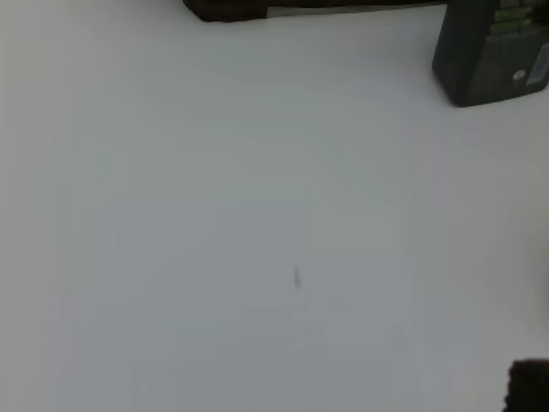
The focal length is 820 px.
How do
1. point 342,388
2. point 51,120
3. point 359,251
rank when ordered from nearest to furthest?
point 342,388 → point 359,251 → point 51,120

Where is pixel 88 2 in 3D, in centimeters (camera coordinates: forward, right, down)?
(56.7, -13.1, -14.4)

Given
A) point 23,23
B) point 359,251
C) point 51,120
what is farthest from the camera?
point 23,23

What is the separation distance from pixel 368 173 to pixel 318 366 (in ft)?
0.425

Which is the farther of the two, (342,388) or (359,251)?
(359,251)

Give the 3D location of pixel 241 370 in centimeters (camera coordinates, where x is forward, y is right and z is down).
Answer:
(40.5, -1.6, 8.1)

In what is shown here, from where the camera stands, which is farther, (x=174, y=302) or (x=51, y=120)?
(x=51, y=120)

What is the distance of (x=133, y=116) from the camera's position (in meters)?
0.503

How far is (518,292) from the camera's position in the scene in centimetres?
44.2

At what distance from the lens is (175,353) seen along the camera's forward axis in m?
0.408

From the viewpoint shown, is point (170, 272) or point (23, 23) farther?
point (23, 23)

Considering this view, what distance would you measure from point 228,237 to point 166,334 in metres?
0.068

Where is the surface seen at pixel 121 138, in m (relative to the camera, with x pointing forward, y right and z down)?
(0.492, -0.093, -0.041)

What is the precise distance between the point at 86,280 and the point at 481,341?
20.4 centimetres

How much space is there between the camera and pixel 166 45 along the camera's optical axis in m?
0.544

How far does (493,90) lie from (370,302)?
16.7 centimetres

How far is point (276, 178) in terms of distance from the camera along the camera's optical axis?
1.573 feet

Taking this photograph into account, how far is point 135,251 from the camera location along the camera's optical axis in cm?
44.4

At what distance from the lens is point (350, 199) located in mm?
473

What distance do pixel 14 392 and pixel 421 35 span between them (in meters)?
0.349

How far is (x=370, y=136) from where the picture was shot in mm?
504

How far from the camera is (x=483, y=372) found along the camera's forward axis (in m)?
0.413

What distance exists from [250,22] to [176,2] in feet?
0.184
